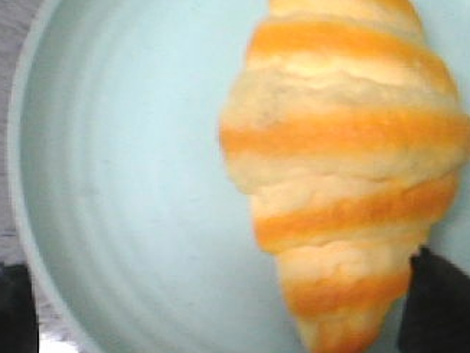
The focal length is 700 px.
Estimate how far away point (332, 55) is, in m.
0.223
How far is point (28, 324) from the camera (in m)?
0.104
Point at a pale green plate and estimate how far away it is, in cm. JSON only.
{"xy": [131, 215], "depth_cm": 24.2}
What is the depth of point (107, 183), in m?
0.243
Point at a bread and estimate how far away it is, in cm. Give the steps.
Location: (349, 136)
Edge pixels: (231, 176), (452, 79)
Size in pixels = sqrt((452 - 231)^2 + (176 - 79)^2) = 241 px
Real size ≈ 7.8 cm
Distance from the camera = focal length * real size / size in pixels = 700 * 7.8 / 241 = 22.7 cm
